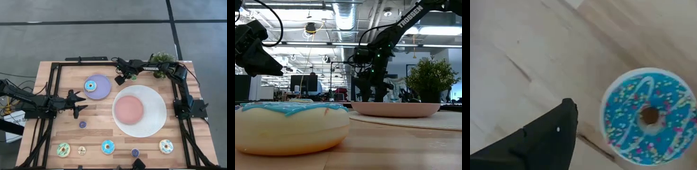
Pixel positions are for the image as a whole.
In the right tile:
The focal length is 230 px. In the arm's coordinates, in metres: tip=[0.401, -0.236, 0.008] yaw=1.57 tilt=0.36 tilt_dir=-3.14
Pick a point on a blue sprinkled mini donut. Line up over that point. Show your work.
Blue sprinkled mini donut: at (649, 116)
Spot straight below the gripper: (637, 108)
Error right in the image ≈ 0.005 m
Error up in the image ≈ -0.002 m
Image right, in the arm's axes = (cos(yaw), sin(yaw)) = (cos(1.57), sin(1.57)) = (0.001, 1.000)
Image up, in the arm's axes = (-sin(yaw), cos(yaw)) = (-1.000, 0.001)
Move = error right · image right + error up · image up = 0.005 · (0.001, 1.000) + (-0.002) · (-1.000, 0.001) = (0.002, 0.005) m
Target = tip + move = (0.401, -0.236) + (0.002, 0.005) = (0.403, -0.231) m
Distance to move = √(0.002² + 0.005²) = 0.005 m
Lined up already (within 0.02 m)? 0.005 < 0.02, so yes
